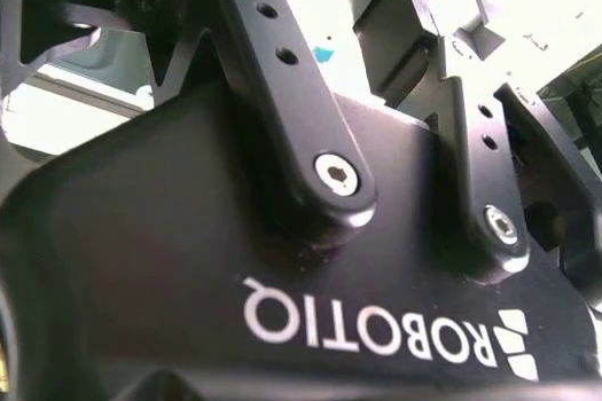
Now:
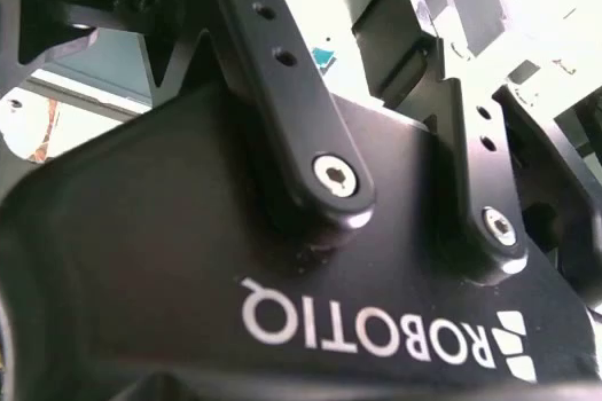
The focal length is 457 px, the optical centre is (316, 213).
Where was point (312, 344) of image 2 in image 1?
moved
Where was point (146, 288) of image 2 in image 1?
on the gripper
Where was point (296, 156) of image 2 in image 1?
moved
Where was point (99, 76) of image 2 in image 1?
hidden
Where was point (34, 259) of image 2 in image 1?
on the gripper
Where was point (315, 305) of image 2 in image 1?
moved
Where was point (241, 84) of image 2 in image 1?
on the gripper
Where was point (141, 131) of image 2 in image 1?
on the gripper
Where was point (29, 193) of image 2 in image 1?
on the gripper
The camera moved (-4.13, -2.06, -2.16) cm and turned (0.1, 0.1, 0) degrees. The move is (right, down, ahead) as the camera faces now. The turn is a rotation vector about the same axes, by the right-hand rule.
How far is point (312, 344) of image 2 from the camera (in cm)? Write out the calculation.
Same point in image 1: it moved, so can't triangulate
Depth ≈ 6.6 cm
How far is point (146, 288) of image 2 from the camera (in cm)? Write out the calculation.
Same point in image 1: it moves with the camera, so can't triangulate
Depth ≈ 6.0 cm
